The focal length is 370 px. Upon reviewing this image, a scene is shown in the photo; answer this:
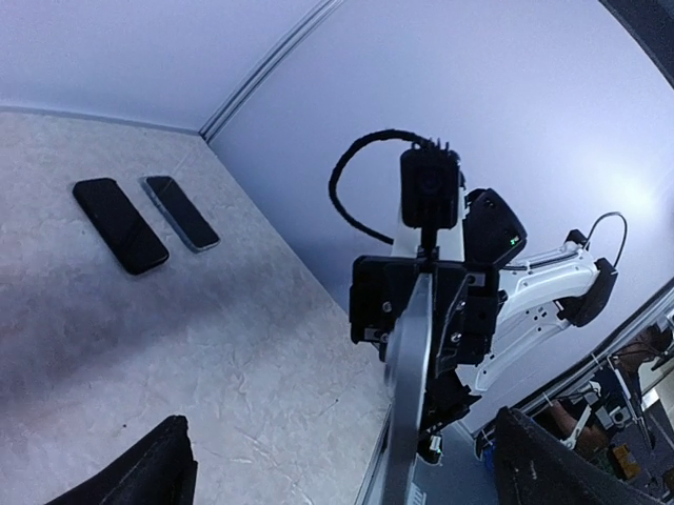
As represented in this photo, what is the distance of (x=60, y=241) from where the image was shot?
330 millimetres

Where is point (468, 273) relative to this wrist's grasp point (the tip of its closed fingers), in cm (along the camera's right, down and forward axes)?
(7.8, -3.9, 12.4)

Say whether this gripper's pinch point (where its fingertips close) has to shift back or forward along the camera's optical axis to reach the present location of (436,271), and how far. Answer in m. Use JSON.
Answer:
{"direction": "forward", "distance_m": 0.130}

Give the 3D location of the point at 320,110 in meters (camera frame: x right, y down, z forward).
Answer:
(-0.040, -0.321, 0.798)

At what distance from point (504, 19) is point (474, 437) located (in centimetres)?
97.6

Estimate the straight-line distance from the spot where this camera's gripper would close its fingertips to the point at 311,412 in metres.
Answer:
0.417

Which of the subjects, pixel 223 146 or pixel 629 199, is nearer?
pixel 629 199

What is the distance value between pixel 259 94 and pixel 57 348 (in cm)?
74.7

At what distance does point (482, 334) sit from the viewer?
0.233 metres

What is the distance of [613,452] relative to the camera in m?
2.689

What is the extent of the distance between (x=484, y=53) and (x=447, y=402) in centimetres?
69.3

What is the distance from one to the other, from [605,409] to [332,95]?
3.326 feet

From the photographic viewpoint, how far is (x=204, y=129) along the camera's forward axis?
2.817ft

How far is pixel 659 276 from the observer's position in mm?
625

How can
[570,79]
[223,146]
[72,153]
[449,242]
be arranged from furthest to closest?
[223,146]
[570,79]
[72,153]
[449,242]

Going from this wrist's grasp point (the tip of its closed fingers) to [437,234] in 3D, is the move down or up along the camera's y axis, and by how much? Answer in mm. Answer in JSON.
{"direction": "up", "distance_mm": 63}

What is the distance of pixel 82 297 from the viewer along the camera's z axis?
1.037ft

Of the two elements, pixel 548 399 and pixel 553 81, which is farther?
pixel 548 399

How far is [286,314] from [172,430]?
20.66 inches

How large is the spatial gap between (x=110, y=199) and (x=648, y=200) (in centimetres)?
99.9

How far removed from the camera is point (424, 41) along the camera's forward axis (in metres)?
0.705

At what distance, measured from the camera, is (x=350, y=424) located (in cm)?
51.9

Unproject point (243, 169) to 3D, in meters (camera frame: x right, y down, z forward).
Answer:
(-0.231, -0.204, 0.876)

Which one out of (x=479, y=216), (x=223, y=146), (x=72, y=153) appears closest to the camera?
(x=479, y=216)

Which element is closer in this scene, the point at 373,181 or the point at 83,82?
the point at 83,82

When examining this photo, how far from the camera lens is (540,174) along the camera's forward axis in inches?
26.92

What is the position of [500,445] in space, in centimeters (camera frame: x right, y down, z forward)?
(4.6, 5.4, 8.9)
